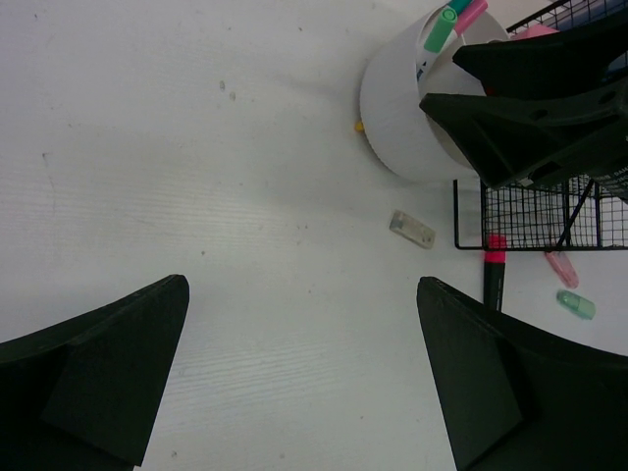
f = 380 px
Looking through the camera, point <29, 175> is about 0.249 metres away.
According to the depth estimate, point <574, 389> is 0.059 metres from the camera.
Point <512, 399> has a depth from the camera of 0.078 metres.
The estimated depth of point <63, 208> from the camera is 0.258 metres.
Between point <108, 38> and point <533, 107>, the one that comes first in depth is point <533, 107>.
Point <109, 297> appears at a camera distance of 0.270 metres.
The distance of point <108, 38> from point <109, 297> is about 0.186 metres.
